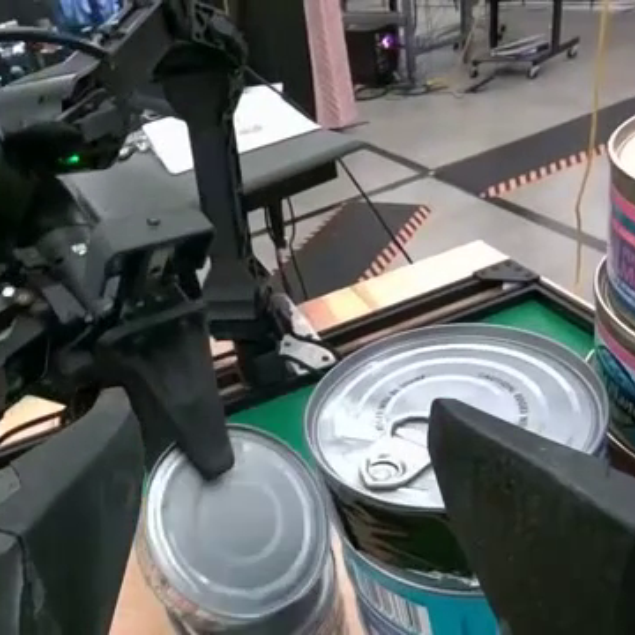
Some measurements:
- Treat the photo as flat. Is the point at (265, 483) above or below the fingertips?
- Below.
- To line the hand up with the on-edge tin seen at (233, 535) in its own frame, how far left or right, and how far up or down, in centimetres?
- Left by 1.1 cm and down by 12.5 cm.
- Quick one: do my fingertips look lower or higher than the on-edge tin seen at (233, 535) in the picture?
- Higher.
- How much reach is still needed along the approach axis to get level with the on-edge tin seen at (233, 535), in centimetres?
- 11.2 cm.
